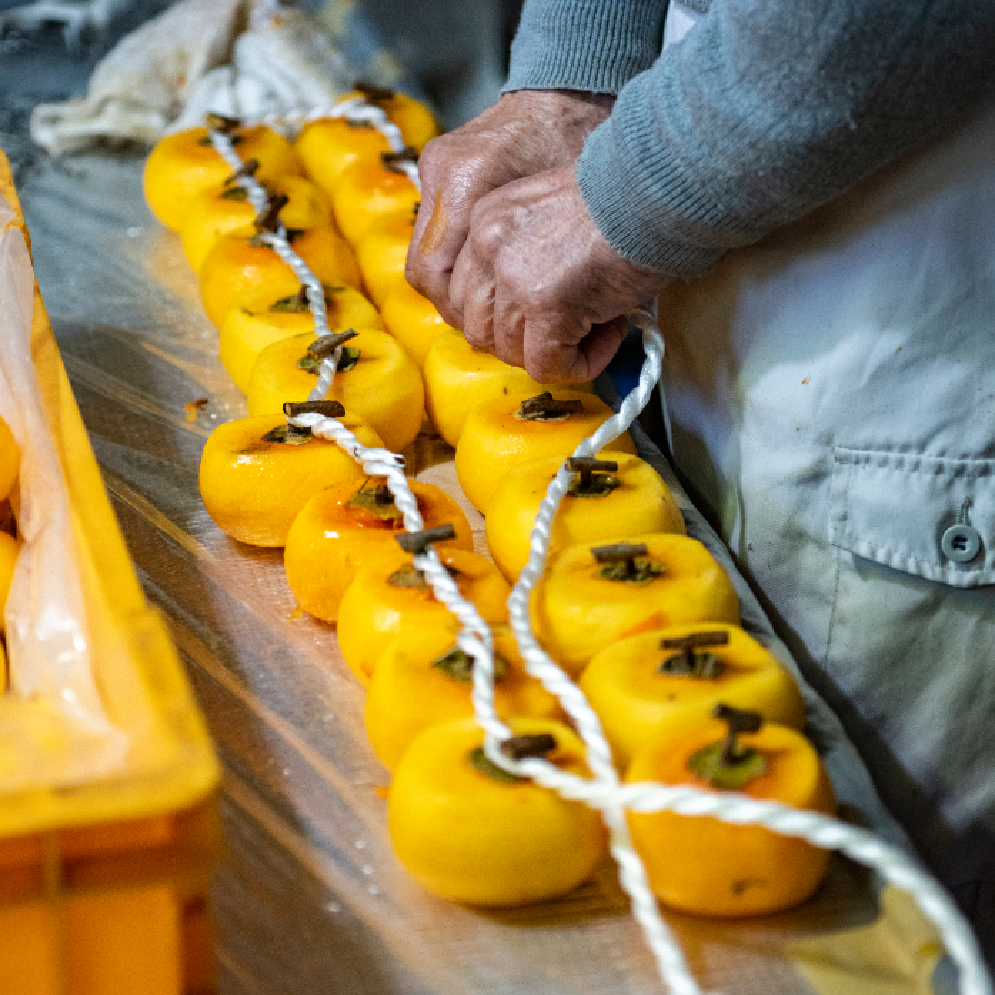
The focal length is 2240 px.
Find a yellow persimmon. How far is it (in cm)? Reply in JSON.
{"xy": [684, 683], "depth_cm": 83.3}
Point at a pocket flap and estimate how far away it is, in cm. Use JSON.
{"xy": [988, 513], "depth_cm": 94.6}
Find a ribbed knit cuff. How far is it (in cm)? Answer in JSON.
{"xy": [586, 26], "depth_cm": 112.3}
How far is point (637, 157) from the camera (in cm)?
92.2
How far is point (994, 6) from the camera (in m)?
0.838
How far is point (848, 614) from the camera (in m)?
0.989
